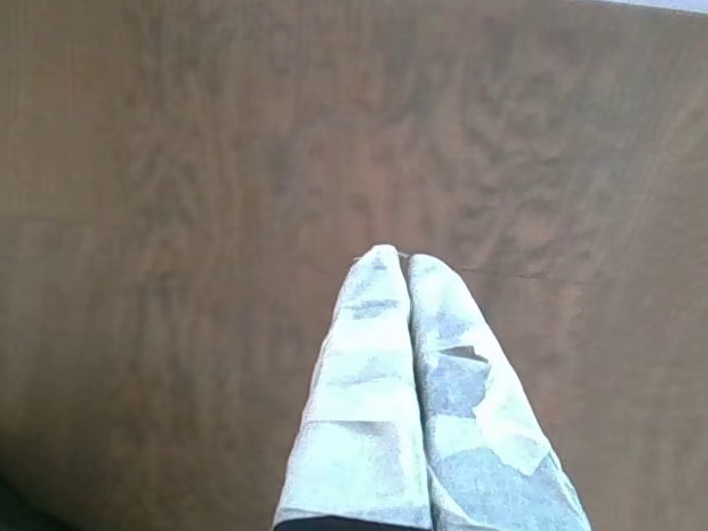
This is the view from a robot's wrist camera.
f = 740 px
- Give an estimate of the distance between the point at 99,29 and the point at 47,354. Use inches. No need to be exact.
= 10
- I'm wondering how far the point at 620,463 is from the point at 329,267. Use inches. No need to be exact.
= 11
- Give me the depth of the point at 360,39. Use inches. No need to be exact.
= 23
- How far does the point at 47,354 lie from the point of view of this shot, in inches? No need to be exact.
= 23
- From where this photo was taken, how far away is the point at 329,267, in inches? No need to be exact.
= 23
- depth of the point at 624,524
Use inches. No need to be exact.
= 23
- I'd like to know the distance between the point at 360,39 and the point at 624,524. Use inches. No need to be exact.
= 17
